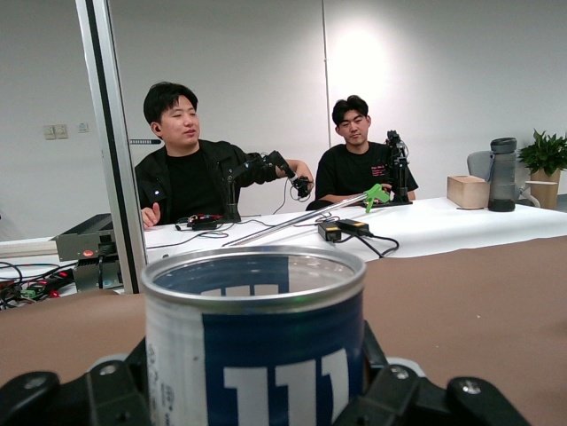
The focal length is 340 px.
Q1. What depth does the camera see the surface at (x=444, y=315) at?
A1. ~48.8 centimetres

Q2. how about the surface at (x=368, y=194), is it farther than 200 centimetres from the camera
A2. no

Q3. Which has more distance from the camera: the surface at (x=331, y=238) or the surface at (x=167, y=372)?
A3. the surface at (x=331, y=238)

